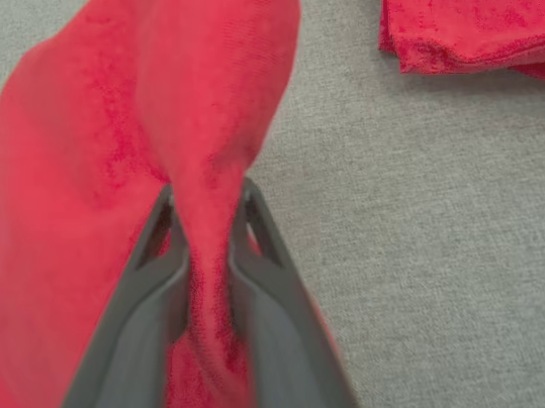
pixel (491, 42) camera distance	20.7 centimetres
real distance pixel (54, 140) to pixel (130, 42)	3.3 centimetres
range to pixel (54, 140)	12.1 centimetres
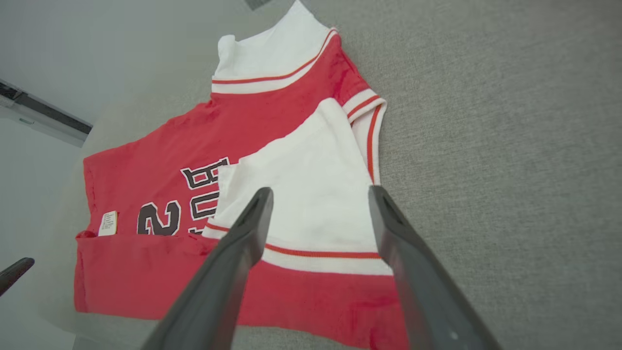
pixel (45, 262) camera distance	41.8 centimetres
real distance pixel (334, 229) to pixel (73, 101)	134.8 centimetres
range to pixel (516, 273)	12.0 centimetres
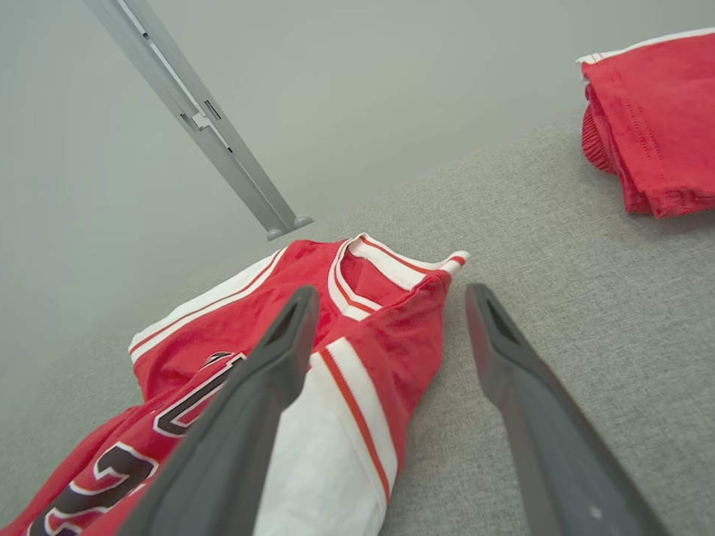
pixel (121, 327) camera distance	44.9 centimetres
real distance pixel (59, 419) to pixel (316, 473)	33.8 centimetres
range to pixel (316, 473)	14.7 centimetres
